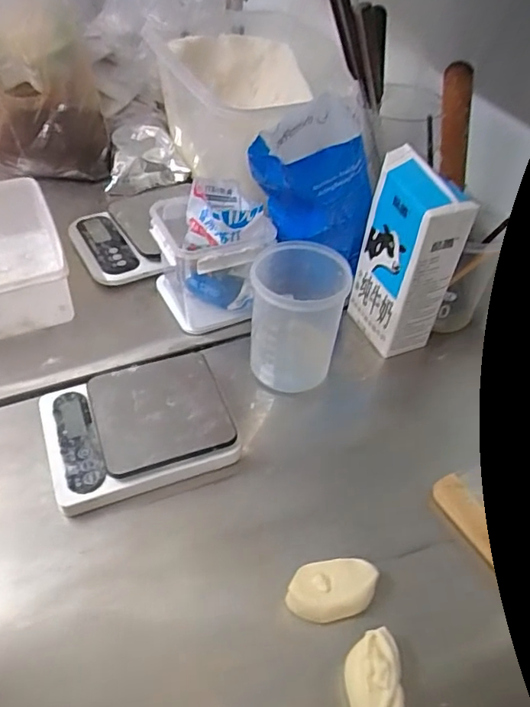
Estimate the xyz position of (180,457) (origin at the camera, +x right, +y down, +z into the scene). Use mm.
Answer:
(-78, 96, 515)

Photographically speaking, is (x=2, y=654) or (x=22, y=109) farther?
(x=22, y=109)

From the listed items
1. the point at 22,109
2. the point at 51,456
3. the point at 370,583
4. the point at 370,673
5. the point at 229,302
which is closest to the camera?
the point at 370,673

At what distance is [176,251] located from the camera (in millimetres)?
574

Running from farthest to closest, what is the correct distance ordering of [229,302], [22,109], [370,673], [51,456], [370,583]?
[22,109]
[229,302]
[51,456]
[370,583]
[370,673]

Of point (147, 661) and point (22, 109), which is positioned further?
point (22, 109)

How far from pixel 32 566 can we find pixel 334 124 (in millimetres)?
555

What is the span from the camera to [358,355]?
26.40 inches

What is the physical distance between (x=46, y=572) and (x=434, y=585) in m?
0.327

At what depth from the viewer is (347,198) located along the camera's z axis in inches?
23.55

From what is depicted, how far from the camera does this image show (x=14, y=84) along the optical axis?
76.4 centimetres

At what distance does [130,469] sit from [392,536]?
246 millimetres

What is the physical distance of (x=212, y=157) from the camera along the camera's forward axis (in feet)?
2.747

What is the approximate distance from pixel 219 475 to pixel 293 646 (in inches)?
6.52

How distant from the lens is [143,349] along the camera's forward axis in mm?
635

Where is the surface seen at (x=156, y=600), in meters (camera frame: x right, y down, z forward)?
(-0.089, 0.202, 0.457)

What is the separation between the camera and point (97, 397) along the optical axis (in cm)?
55.7

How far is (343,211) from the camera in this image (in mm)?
604

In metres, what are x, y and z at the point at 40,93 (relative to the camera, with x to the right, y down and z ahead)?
(-0.307, -0.356, 0.767)

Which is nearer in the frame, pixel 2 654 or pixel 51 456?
pixel 2 654

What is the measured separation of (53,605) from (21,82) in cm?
67.4

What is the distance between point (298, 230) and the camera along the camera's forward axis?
0.632 meters

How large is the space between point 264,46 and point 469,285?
0.523 m
